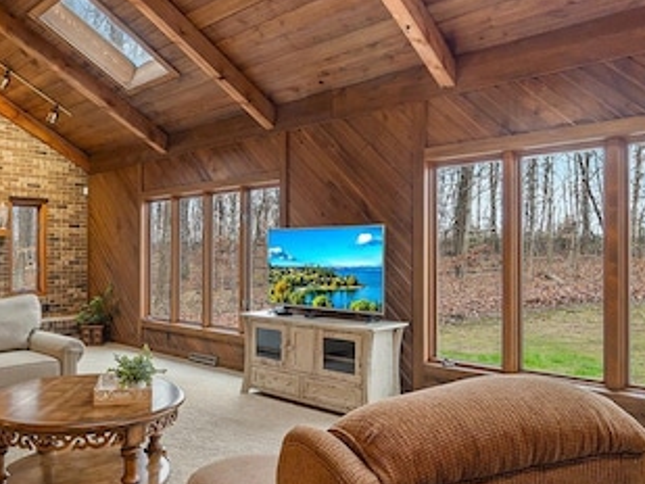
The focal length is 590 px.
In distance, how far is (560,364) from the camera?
439 cm

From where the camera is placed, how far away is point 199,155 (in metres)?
6.55

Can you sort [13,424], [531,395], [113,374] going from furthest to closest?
[113,374]
[13,424]
[531,395]

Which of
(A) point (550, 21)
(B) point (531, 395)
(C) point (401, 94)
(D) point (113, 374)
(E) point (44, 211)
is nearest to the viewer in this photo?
(B) point (531, 395)

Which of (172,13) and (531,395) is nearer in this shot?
(531,395)

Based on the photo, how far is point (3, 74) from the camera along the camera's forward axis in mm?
6620

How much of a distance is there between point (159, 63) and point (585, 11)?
3554 millimetres

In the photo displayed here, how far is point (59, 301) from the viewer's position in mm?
7622

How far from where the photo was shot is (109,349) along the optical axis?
7125 mm

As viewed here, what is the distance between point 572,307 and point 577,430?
3.46 metres

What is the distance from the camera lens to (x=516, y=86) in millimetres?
4434

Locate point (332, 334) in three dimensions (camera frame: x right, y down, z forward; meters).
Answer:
(0.04, 0.73, 4.66)

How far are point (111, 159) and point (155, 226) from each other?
46.3 inches

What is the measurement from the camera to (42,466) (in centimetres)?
304

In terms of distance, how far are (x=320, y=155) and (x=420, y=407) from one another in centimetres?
458

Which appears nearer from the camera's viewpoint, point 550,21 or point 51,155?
point 550,21

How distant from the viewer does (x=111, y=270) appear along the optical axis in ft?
25.0

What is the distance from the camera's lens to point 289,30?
15.6ft

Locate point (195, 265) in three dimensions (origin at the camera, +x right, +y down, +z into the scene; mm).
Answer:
(-1530, 286, 6776)

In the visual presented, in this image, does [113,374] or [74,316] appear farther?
[74,316]

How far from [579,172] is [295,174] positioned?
235 centimetres

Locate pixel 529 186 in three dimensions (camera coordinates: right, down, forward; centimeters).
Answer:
(140, -38, 454)

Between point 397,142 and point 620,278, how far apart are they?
72.2 inches
